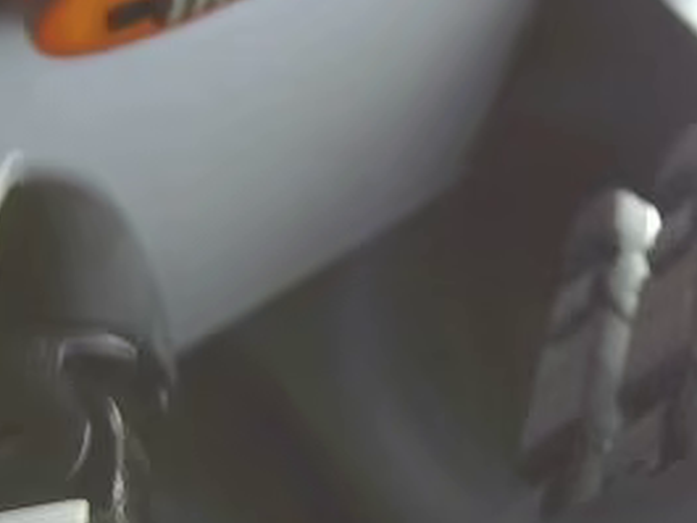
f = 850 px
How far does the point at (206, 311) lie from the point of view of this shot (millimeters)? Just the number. 659
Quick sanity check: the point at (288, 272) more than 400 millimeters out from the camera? Yes
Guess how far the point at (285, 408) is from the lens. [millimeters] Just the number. 677
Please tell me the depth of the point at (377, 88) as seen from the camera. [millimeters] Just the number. 540
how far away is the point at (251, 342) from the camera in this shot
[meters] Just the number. 0.697
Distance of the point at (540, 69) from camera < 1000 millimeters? Yes
